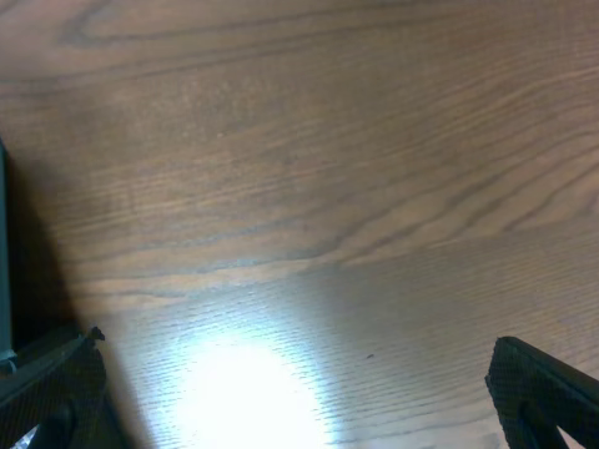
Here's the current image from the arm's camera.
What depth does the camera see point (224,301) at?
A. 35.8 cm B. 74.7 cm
A
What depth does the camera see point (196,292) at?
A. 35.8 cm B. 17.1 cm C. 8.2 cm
A
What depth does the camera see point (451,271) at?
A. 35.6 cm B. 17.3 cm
A
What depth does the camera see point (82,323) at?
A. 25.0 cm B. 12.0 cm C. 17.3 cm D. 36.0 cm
D
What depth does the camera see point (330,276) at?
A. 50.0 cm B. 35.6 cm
B
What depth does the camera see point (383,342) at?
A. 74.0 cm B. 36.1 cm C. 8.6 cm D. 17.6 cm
B
